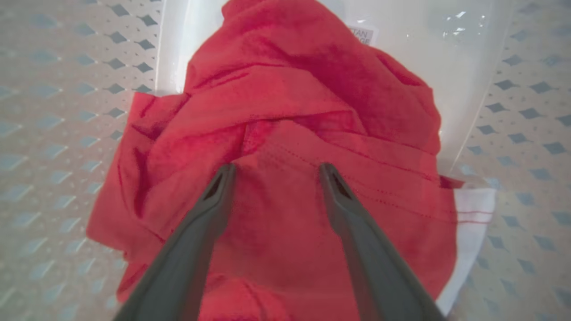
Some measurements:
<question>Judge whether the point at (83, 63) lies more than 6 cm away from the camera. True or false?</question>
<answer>true</answer>
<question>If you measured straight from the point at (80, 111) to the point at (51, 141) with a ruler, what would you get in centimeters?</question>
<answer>2.0 cm</answer>
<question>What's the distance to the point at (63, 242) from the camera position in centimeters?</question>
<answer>10.4 cm</answer>
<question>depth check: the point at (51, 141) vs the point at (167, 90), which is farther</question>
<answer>the point at (167, 90)</answer>
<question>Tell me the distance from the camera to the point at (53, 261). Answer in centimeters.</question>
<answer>9.9 cm</answer>
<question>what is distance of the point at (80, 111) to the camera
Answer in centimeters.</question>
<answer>10.7 cm</answer>
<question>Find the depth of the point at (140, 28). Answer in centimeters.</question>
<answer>12.3 cm</answer>
